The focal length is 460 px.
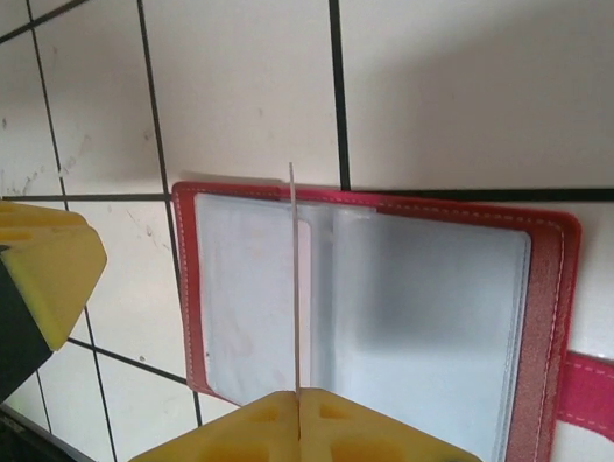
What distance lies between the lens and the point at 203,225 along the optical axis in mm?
197

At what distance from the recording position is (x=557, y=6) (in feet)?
0.389

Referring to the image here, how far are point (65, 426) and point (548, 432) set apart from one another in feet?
1.157

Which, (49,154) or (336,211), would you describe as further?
(49,154)

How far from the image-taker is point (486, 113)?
0.436 feet

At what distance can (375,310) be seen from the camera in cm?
15.8

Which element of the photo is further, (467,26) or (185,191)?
(185,191)

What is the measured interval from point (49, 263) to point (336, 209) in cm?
9.2

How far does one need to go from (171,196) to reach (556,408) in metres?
0.175

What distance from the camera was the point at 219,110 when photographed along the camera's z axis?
0.624ft

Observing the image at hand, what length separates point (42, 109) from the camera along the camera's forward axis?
0.272 m

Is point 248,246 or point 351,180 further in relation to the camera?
point 248,246

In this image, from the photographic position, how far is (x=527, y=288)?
0.133 metres

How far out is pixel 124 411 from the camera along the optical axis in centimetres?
29.0

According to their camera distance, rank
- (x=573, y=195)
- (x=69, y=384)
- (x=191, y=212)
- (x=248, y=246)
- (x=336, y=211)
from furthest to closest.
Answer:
1. (x=69, y=384)
2. (x=191, y=212)
3. (x=248, y=246)
4. (x=336, y=211)
5. (x=573, y=195)

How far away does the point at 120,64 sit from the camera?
0.725ft

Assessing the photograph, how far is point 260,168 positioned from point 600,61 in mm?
114

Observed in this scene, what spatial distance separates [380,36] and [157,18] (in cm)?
10.8

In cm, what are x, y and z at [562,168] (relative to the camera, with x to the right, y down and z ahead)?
(6.8, -1.6, 12.5)

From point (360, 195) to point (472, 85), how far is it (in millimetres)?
48

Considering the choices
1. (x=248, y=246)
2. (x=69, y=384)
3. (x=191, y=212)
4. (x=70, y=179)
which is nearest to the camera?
(x=248, y=246)

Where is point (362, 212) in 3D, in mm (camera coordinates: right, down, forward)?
(19, -6, 155)

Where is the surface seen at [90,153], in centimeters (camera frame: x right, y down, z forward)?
(-12.1, -4.3, 25.2)
